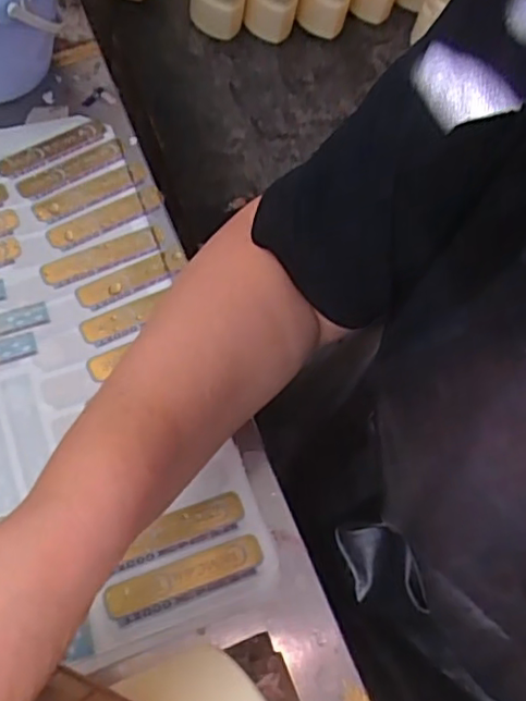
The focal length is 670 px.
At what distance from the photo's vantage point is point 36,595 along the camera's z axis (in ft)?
0.713

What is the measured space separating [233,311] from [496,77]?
0.493ft

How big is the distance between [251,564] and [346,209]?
21.4 cm

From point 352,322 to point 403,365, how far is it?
0.213 ft

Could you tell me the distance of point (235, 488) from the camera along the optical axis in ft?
1.374

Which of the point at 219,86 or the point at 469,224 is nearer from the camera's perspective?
the point at 469,224

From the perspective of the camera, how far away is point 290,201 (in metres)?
0.358

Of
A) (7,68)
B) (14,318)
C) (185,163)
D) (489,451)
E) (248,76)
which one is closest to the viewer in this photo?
(489,451)

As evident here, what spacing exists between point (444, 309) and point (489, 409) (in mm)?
50

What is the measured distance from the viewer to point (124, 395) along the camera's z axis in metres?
0.279

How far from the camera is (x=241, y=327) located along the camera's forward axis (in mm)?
323

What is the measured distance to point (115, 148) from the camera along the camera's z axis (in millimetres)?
525

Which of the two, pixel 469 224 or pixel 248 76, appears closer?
pixel 469 224

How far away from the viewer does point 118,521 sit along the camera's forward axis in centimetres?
24.1

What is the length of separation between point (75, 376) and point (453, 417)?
0.250 m

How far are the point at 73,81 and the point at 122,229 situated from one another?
0.160m

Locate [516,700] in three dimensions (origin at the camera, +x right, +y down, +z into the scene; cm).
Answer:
(11.2, 15.5, 30.6)

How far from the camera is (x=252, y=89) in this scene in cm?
95.0

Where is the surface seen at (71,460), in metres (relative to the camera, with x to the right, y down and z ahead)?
(-0.074, 0.042, 0.253)

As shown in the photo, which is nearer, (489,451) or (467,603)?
(489,451)

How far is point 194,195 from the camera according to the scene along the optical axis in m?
0.824

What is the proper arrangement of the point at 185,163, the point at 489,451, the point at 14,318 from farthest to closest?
the point at 185,163
the point at 14,318
the point at 489,451

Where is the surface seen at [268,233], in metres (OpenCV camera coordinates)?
(0.003, -0.063, 0.360)
